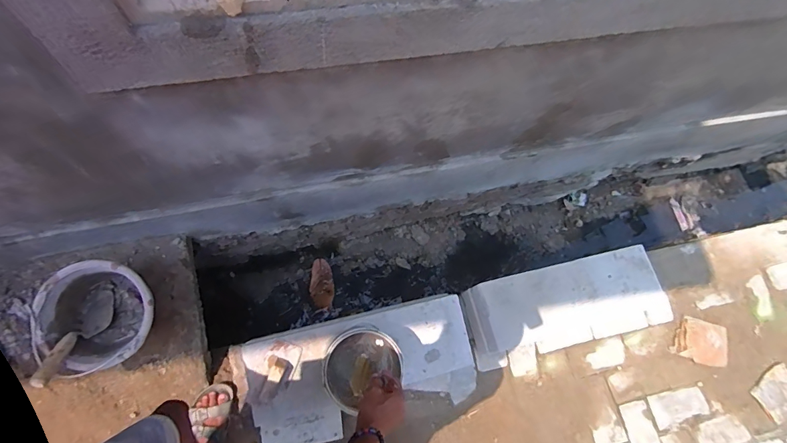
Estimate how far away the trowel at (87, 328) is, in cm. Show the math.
Opposite edges: (112, 284), (40, 387)
Physical size ≈ 30.5 cm
Size in the image = √((112 - 40)² + (387 - 284)²) = 126 px
Focal length ≈ 410 px
Depth = focal length · physical size / size in the image = 410 · 30.5 / 126 = 99.2 cm
